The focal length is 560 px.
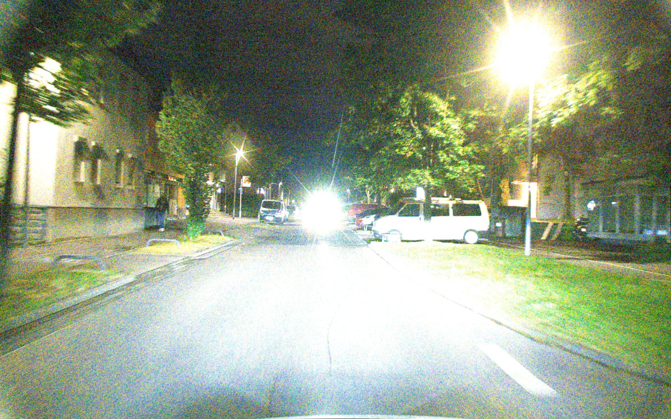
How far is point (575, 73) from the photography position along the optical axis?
17.8 metres

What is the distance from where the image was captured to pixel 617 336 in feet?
21.3

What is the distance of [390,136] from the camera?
24839 millimetres

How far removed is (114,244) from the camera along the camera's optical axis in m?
19.4

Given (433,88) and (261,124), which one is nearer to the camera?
(433,88)

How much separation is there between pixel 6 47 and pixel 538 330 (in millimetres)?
8159

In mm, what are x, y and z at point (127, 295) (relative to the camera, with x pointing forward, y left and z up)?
(9662, 3649, -1466)

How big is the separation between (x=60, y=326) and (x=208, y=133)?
13.7m

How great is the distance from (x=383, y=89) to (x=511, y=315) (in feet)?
44.4

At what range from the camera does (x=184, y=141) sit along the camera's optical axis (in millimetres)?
20135

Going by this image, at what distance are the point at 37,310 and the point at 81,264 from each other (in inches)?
229

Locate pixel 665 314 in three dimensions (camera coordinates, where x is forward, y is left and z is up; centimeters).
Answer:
(743, -427, -136)

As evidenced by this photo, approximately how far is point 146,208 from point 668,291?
28043 millimetres

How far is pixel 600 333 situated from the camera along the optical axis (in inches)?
263

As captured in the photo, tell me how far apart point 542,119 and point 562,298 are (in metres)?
12.5

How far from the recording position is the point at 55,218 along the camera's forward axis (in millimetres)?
18020

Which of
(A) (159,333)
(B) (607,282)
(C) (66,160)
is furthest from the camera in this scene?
(C) (66,160)

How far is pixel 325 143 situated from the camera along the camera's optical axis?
23.6m

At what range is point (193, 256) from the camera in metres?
16.6

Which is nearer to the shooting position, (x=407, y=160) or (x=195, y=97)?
(x=195, y=97)

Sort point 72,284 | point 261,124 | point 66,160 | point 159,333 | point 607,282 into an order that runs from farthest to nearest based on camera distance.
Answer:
point 261,124
point 66,160
point 607,282
point 72,284
point 159,333

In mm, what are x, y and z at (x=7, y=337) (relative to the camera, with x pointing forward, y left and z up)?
(6532, 3866, -1454)
